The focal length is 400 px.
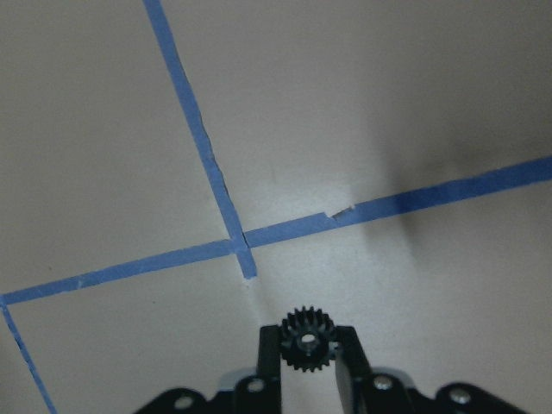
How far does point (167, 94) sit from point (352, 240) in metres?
0.128

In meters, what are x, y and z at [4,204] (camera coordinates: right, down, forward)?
(-0.203, -0.002, 0.297)

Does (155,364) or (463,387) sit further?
(155,364)

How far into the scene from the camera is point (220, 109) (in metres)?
0.213

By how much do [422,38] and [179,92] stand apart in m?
0.125

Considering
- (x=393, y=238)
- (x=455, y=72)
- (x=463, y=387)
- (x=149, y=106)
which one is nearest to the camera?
(x=463, y=387)

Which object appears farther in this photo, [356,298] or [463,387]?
[356,298]

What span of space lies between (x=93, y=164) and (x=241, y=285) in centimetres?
12.2

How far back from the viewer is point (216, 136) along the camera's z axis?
0.219 meters

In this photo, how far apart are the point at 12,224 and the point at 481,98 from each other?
31.9 centimetres

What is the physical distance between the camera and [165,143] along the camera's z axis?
0.759 ft

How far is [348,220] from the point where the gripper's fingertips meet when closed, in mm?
71

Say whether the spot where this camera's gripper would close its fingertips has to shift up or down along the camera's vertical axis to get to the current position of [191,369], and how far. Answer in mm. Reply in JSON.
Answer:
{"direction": "down", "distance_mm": 53}

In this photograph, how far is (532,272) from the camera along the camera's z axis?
0.180 metres

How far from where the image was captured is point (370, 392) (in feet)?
0.364

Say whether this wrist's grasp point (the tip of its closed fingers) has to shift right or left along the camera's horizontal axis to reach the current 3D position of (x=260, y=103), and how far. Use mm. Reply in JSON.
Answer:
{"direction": "left", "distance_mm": 20}

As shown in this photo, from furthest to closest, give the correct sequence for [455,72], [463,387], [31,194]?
[31,194], [455,72], [463,387]

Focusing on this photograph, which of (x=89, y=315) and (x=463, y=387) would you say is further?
(x=89, y=315)

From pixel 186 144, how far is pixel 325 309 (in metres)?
0.121

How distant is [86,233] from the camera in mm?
274

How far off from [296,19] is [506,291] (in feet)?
0.526

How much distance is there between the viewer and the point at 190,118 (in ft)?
0.725

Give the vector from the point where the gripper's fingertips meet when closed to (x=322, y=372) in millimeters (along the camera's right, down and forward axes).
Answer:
(14, 39, 75)

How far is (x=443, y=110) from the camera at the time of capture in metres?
0.175

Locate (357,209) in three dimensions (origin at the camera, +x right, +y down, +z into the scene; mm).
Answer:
(40, 1, 201)

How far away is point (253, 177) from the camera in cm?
21.7

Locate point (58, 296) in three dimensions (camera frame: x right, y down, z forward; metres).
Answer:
(-0.166, 0.068, 0.303)
